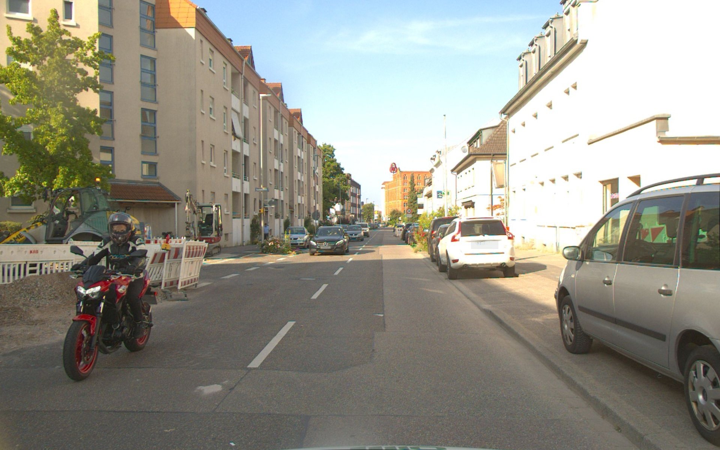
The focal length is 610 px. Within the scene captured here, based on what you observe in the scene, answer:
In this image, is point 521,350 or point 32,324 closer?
point 521,350

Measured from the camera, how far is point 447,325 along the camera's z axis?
29.9 ft

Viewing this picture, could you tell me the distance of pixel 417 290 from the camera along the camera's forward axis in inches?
553

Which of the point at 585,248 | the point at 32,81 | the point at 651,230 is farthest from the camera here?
the point at 32,81

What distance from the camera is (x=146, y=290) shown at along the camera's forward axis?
282 inches

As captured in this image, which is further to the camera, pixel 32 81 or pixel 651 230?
pixel 32 81

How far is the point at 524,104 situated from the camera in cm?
3185

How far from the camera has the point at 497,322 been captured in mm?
9673

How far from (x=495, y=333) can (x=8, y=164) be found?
1017 inches

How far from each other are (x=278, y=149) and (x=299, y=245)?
23.7 m

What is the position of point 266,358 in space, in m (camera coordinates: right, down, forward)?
(-1.14, 1.50, 6.94)

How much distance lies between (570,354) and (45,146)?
2238 centimetres

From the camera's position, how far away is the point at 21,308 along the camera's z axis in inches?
390

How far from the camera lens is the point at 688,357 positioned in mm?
4372

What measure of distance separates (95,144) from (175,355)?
24.7 m

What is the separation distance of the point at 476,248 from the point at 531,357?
9.31m

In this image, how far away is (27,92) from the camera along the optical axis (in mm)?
23340

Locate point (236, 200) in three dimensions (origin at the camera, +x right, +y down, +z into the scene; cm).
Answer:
(-953, -149, 4439)

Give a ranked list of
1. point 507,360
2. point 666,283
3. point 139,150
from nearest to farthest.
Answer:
1. point 666,283
2. point 507,360
3. point 139,150

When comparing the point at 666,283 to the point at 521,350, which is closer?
the point at 666,283

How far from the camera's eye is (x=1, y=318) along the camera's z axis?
9.27 m

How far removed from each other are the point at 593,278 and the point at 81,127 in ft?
81.6

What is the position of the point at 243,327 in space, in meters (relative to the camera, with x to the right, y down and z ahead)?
(-1.80, 1.49, 8.90)
